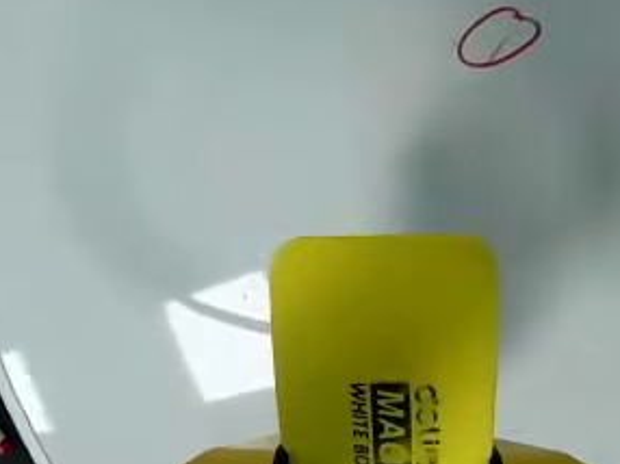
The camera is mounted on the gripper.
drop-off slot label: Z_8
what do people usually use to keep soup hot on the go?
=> a thermos flask
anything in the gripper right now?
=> Yes, it looks like it's holding a yellow whiteboard eraser.
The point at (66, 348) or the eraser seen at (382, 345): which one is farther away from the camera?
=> Looks like the point at (66, 348).
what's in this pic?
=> A yellow whiteboard eraser is in front of a glossy pale surface with a small red loop drawn on it.
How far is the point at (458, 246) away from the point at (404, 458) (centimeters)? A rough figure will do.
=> roughly 4 cm
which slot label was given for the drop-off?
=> Z_8
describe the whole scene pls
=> A pale, shiny surface fills most of the view, with bright reflections and soft shadows on it. A yellow eraser with black printing sits at the bottom center, and a red hand-drawn loop is near the top right. A dark edge shows in the bottom left corner.
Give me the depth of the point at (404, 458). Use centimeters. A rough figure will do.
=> It's 8 cm away.
